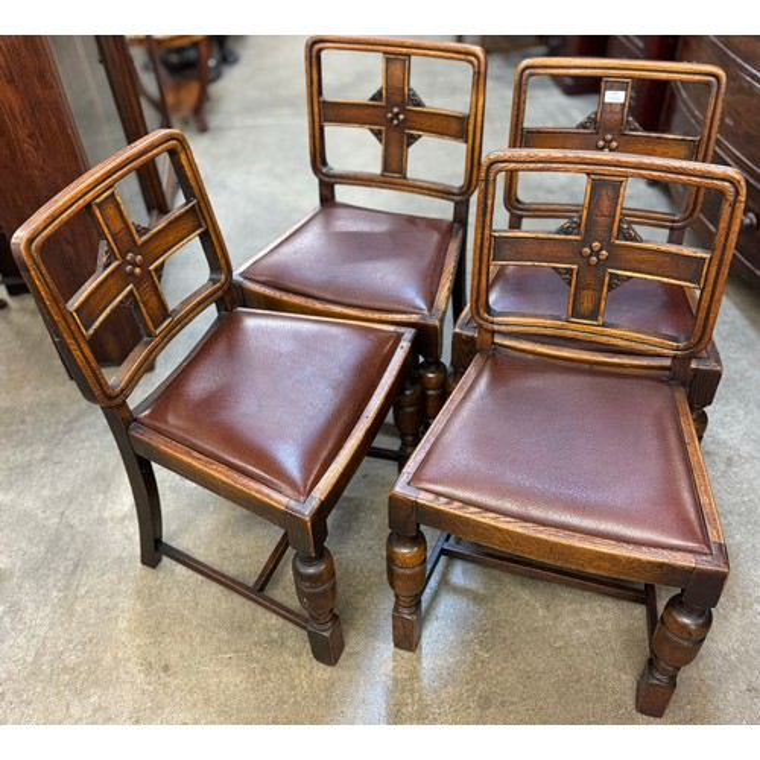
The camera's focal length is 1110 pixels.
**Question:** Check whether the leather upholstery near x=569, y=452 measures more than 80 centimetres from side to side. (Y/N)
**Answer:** N

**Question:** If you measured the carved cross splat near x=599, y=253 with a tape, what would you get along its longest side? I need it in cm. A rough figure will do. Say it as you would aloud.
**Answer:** Thirty-two centimetres

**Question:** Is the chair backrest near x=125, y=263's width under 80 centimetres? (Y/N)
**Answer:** Y

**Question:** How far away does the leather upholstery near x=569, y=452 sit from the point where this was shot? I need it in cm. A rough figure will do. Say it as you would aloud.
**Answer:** One hundred sixty-five centimetres

